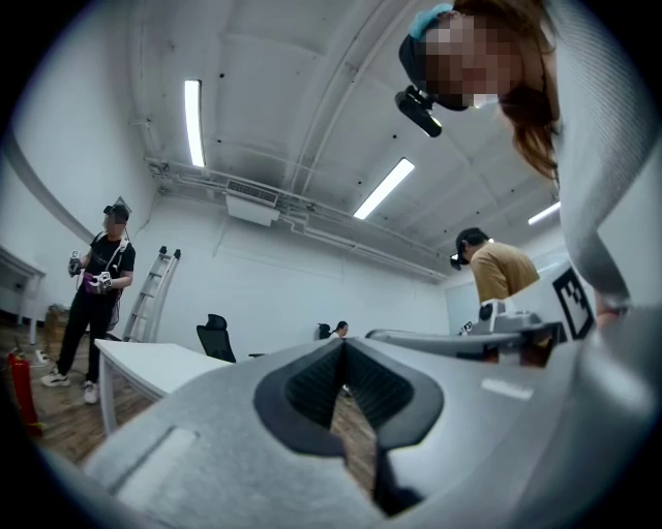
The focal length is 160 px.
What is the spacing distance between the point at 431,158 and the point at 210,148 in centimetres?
360.6

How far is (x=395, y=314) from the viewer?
11.188 ft

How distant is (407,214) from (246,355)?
4098mm

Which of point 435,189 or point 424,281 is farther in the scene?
point 424,281

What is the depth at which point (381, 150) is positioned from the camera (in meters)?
2.039

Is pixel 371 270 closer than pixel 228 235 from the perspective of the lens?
No

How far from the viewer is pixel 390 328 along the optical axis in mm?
3199

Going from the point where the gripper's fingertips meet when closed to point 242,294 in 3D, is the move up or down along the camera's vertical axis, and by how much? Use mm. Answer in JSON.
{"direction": "down", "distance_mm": 495}

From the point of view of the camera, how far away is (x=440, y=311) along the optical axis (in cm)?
421.2

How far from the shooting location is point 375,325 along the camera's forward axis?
3.076 meters

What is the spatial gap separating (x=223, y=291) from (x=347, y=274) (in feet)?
7.598

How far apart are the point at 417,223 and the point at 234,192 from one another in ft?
12.674

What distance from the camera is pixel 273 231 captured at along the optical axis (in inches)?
114.12

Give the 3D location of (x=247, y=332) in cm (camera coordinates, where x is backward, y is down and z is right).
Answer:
(-208.9, 110.0, -139.6)

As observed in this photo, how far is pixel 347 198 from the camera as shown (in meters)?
2.984

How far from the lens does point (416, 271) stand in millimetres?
3893

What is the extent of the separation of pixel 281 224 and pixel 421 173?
2.811 m

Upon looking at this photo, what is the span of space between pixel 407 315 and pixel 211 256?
4.303m

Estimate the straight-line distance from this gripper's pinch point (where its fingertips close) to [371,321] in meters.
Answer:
3.274

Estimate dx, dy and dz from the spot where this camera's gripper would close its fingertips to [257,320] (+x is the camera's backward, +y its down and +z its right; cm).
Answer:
(-210.7, 89.4, -129.1)

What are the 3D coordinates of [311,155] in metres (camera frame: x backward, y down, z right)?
(-2.111, -1.628, -0.404)

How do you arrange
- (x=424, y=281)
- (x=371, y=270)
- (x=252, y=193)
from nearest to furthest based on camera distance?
(x=252, y=193), (x=371, y=270), (x=424, y=281)

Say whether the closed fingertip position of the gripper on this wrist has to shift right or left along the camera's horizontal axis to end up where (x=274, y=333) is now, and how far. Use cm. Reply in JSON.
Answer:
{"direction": "left", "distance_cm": 102.0}

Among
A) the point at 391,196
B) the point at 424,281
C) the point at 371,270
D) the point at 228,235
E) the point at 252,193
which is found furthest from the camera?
the point at 424,281

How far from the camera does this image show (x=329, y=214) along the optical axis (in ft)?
9.643

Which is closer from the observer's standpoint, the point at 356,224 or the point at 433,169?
the point at 433,169

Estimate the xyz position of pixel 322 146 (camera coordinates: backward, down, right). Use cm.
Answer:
(-188.6, -161.3, -22.4)
